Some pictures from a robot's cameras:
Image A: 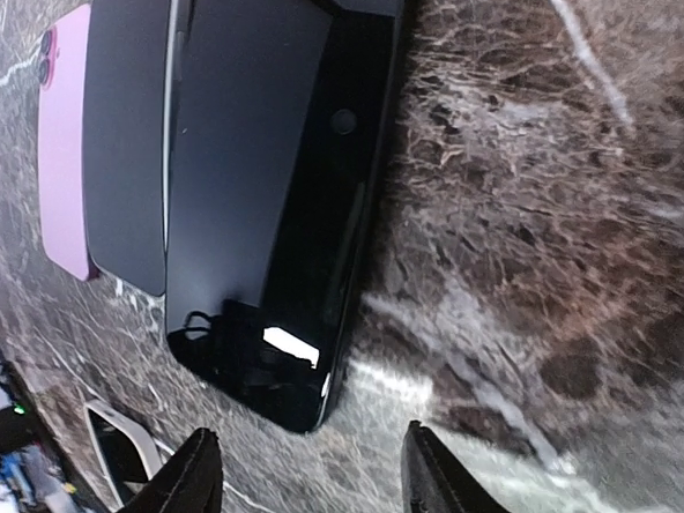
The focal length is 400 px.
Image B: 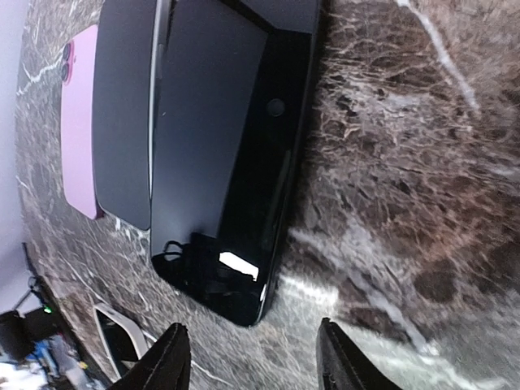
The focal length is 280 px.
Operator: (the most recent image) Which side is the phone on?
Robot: Left
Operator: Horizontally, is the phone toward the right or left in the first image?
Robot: Left
